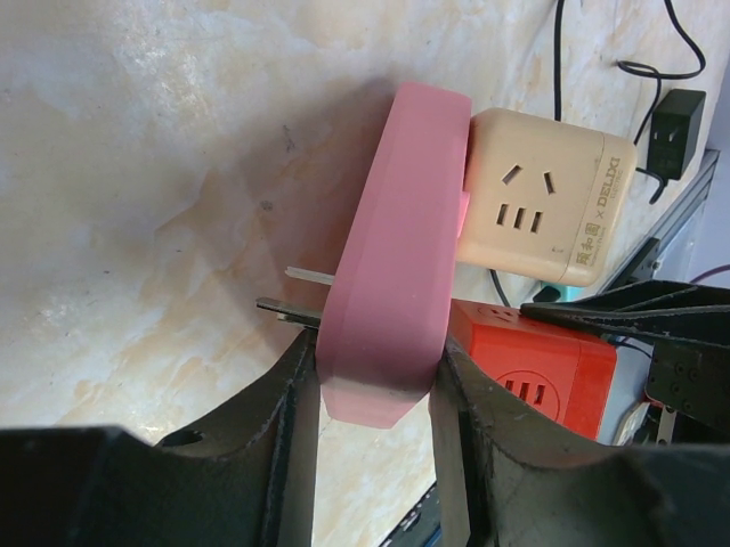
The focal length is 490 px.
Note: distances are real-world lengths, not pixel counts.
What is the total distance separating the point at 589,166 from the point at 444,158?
0.05 metres

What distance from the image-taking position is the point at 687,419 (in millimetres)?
232

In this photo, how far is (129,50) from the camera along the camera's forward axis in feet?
0.45

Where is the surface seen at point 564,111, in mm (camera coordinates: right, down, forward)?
(133, -109, 325)

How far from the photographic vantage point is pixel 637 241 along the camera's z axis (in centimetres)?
56.0

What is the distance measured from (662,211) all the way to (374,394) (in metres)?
0.59

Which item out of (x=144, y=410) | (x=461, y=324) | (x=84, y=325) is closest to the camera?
(x=84, y=325)

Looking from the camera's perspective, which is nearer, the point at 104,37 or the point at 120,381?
the point at 104,37

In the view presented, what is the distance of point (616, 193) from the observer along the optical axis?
0.564 ft

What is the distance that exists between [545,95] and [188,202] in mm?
235

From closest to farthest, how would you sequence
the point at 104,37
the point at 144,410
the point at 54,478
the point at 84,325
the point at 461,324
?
1. the point at 54,478
2. the point at 104,37
3. the point at 84,325
4. the point at 144,410
5. the point at 461,324

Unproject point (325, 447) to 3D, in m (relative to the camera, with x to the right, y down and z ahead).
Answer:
(-0.021, 0.095, 0.271)

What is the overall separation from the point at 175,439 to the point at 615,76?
40.3 centimetres

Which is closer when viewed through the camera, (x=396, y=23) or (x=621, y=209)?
(x=621, y=209)

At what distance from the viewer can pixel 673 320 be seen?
0.19 m

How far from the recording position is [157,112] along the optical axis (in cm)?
14.8

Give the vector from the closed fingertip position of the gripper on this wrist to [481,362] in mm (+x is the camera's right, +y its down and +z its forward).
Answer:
(41, 15, 39)

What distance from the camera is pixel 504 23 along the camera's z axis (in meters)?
0.25

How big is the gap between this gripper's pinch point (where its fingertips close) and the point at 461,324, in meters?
0.06

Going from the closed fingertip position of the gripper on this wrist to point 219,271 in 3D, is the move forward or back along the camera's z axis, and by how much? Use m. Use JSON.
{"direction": "forward", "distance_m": 0.033}

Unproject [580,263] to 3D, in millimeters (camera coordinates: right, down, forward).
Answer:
(78, -4, 176)

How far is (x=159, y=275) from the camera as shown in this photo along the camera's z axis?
0.547 ft

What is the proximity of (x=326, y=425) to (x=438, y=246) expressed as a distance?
16.0cm

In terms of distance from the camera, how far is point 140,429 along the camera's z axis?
0.601 ft

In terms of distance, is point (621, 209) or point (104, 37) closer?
point (104, 37)

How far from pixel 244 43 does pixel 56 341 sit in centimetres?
11.0

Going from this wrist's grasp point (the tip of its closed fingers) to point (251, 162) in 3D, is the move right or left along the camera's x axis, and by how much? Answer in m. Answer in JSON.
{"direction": "left", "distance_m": 0.044}
